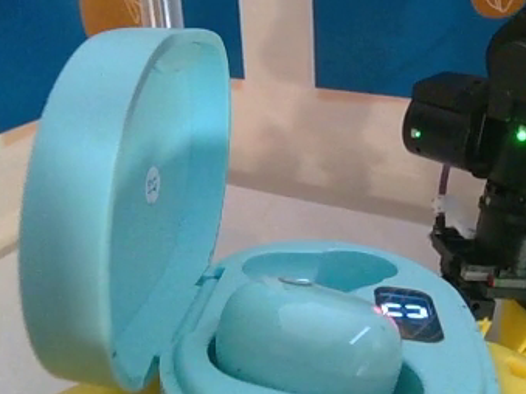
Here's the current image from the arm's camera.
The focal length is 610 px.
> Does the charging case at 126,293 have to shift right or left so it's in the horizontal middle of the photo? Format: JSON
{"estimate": "right"}
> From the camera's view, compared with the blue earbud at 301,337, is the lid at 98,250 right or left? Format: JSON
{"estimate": "left"}
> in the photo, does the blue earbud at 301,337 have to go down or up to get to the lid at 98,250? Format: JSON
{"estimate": "up"}
